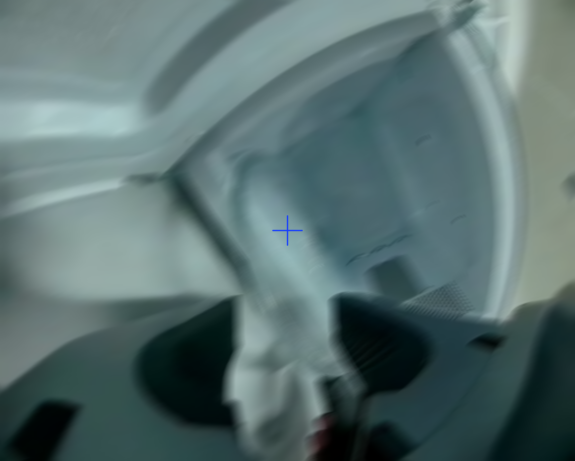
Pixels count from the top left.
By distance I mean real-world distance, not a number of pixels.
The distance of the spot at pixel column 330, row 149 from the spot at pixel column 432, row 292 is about 11.5in.
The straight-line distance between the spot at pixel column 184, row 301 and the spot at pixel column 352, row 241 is 13.6in.
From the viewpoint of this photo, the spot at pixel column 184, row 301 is 4.0in away.
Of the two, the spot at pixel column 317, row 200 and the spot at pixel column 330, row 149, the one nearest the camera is the spot at pixel column 330, row 149.
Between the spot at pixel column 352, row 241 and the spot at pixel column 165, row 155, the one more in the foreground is the spot at pixel column 165, row 155.
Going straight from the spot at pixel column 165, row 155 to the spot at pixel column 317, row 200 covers 11.6in.
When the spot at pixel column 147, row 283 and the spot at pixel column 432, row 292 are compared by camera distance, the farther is the spot at pixel column 432, row 292.
